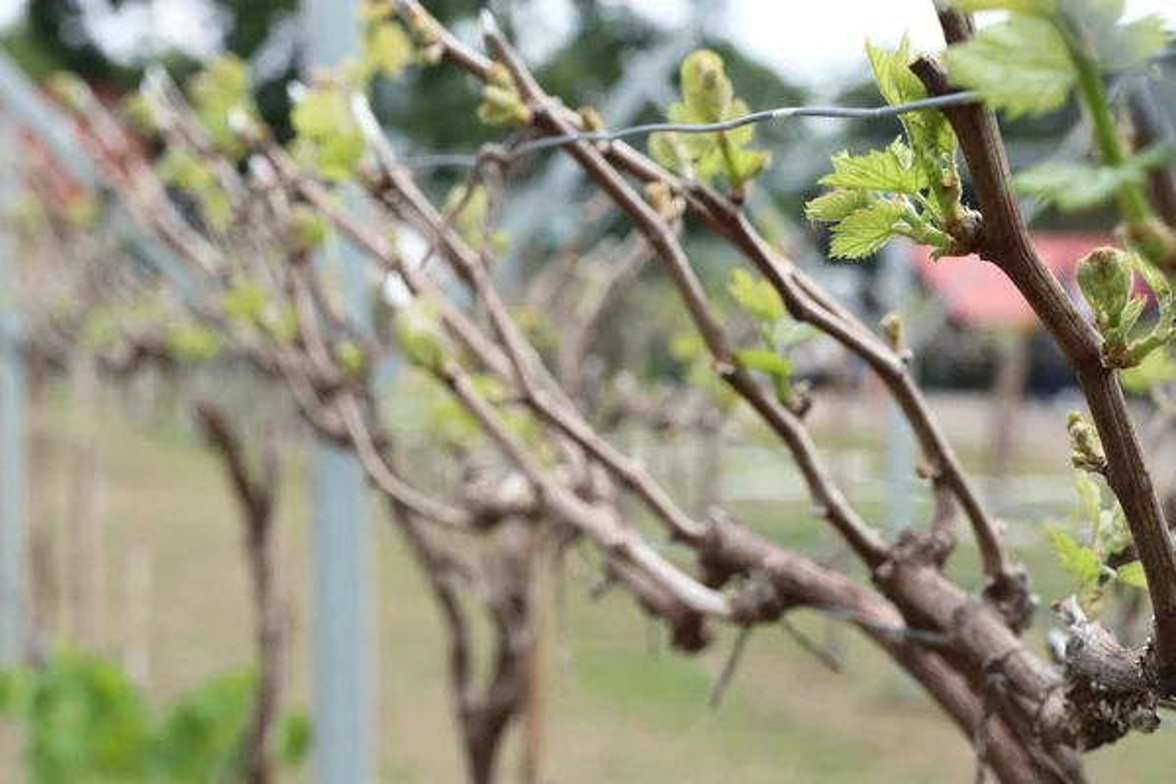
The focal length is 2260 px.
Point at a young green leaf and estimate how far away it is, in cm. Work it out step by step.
Pixel: (1016, 65)
Opposite edges: (945, 55), (1073, 73)
Apparent span = sqrt((1073 - 945)**2 + (73 - 55)**2) = 129 px
True span ~ 3.6 cm
Depth = focal length * true span / apparent span = 2260 * 3.6 / 129 = 63.1 cm
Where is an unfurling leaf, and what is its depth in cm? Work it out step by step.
Pixel: (704, 112)
Opposite edges: (692, 53), (734, 193)
Apparent span = sqrt((734 - 692)**2 + (193 - 53)**2) = 146 px
True span ~ 6.2 cm
Depth = focal length * true span / apparent span = 2260 * 6.2 / 146 = 96.0 cm
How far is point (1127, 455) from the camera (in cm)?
75.5
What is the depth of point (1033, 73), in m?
0.63
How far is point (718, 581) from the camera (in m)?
1.27
